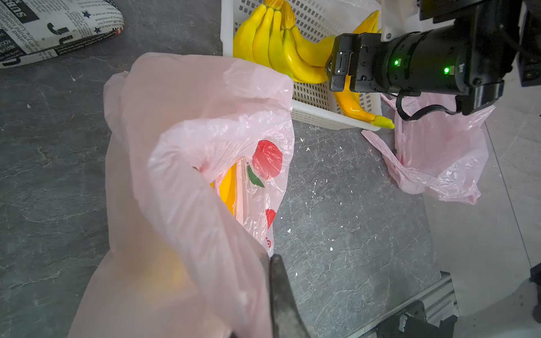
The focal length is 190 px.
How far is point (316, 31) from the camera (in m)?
0.440
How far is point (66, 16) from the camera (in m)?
0.224
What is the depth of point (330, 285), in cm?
37.7
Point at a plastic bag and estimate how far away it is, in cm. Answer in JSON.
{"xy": [436, 166], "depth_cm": 51.0}
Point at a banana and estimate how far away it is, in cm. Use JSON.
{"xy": [308, 74], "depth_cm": 39.0}
